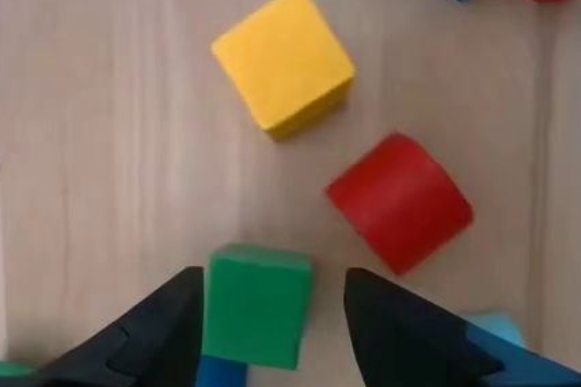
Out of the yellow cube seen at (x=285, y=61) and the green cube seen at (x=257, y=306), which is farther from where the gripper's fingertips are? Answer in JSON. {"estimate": "yellow cube"}
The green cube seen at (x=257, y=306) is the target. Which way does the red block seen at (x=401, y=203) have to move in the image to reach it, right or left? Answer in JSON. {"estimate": "left"}
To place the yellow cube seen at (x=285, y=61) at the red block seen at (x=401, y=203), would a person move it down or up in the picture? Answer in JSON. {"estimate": "down"}
